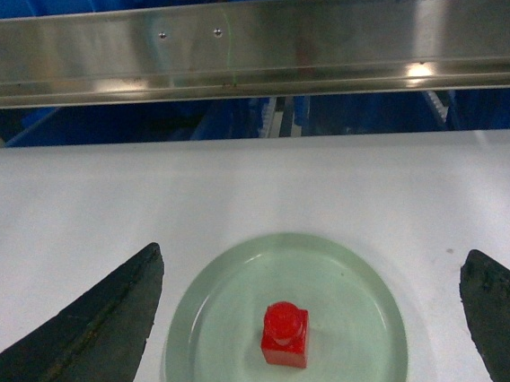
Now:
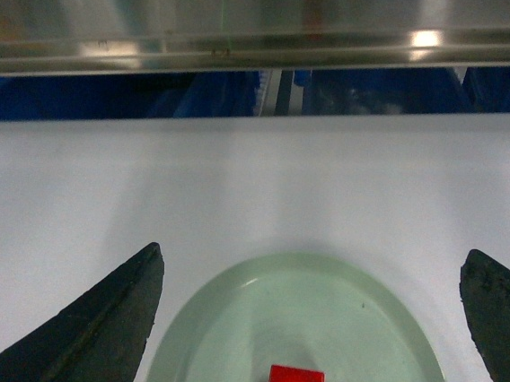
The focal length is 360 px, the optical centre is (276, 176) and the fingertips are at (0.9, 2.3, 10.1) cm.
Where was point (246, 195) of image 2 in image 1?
[251, 194]
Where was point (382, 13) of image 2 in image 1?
[366, 52]
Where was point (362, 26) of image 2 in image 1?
[348, 62]
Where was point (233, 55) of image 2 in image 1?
[239, 87]
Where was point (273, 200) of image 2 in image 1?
[273, 198]
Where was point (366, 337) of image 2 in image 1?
[345, 297]
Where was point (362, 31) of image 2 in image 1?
[348, 66]
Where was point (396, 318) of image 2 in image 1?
[368, 281]
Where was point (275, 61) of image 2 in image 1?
[273, 90]
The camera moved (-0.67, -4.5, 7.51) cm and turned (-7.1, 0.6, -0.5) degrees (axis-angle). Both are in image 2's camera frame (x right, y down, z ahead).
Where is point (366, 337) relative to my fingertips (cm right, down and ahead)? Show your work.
In image 1: (345, 297)
Lens distortion: small
Without the rotation = (345, 297) rotated by (7.1, -0.6, 0.5) degrees = (338, 249)
Shift in y = 249 - 337 = -88 px
Pixels from centre = 249 - 176 = 73 px
Depth = (focal length · move down - pixels from centre · move ahead) / shift = (360 · (-4.5) - 73 · 7.51) / (-88) = (-1620 - 548.23) / (-88) = -2168.23 / (-88) = 24.6 cm
Right of the camera = (x - centre x) · depth / focal length = (366 - 276) · 24.6 / 360 = 6.2 cm
Down from the camera = (y - centre y) · depth / focal length = (337 - 176) · 24.6 / 360 = 11.0 cm
Offset = (right, down, depth) - fingertips = (6.2, 11.0, 24.6) - (0.9, 2.3, 10.1) = (5.3, 8.7, 14.5) cm
Would closing now pinch that exact spot? no
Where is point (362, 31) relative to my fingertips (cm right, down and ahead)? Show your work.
In image 1: (348, 66)
Lens distortion: small
Without the rotation = (348, 66) rotated by (7.1, -0.6, 0.5) degrees = (349, 16)
Shift in y = 16 - 31 = -15 px
Pixels from centre = 16 - 176 = -160 px
Depth = (focal length · move down - pixels from centre · move ahead) / shift = (360 · (-4.5) - (-160) · 7.51) / (-15) = (-1620 - (-1201.6)) / (-15) = -418.4 / (-15) = 27.9 cm
Right of the camera = (x - centre x) · depth / focal length = (362 - 276) · 27.9 / 360 = 6.7 cm
Down from the camera = (y - centre y) · depth / focal length = (31 - 176) · 27.9 / 360 = -11.2 cm
Offset = (right, down, depth) - fingertips = (6.7, -11.2, 27.9) - (0.9, 2.3, 10.1) = (5.8, -13.5, 17.8) cm
Would closing now pinch that exact spot? no
